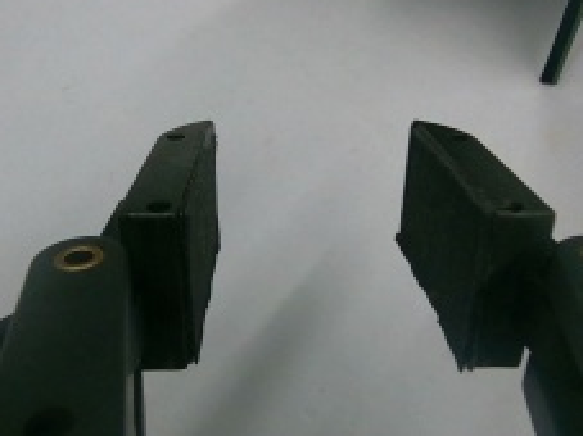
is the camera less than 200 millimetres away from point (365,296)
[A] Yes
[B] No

[A]

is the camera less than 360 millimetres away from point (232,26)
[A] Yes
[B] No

[A]

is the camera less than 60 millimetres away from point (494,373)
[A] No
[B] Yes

[A]

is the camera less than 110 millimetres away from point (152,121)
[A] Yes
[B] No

[B]

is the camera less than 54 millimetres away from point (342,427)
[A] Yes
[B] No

[B]

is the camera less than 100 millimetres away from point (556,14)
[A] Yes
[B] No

[B]

